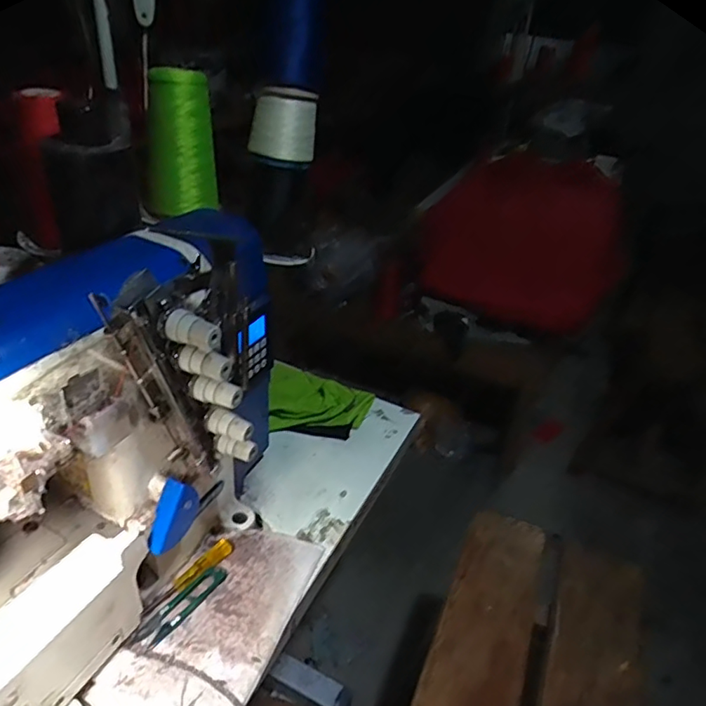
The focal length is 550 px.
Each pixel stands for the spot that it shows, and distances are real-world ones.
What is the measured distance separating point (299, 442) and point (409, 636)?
2.608 feet

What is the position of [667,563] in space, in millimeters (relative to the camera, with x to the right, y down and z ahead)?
(805, 540, 1405)

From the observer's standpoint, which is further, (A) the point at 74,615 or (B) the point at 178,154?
(B) the point at 178,154

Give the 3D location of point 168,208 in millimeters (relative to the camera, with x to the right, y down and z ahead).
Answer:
(-239, -187, 711)

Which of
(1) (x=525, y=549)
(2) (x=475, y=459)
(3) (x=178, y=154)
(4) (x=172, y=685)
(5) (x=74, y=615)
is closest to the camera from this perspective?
(5) (x=74, y=615)

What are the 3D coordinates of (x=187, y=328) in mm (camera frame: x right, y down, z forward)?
(-116, -17, 384)

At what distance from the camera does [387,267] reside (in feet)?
5.478

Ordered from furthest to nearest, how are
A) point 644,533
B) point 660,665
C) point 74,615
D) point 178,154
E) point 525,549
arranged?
point 644,533 > point 660,665 > point 525,549 > point 178,154 > point 74,615

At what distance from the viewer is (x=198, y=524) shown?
1.917 feet

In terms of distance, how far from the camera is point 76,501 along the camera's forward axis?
0.494 metres

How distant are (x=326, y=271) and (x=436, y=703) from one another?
121.4 centimetres

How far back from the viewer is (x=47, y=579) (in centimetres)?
43.1

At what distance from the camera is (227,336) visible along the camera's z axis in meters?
0.471

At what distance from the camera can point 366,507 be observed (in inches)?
26.96

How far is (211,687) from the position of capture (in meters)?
0.469

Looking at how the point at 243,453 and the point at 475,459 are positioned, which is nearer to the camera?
the point at 243,453

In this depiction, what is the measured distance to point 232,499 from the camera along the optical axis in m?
0.616

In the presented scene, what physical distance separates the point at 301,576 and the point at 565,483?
50.57 inches

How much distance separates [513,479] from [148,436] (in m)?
1.425

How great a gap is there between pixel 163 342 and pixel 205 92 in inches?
15.68

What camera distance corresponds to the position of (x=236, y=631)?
51.4cm

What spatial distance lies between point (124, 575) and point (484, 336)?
47.17 inches

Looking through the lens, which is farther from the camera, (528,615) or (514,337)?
(514,337)
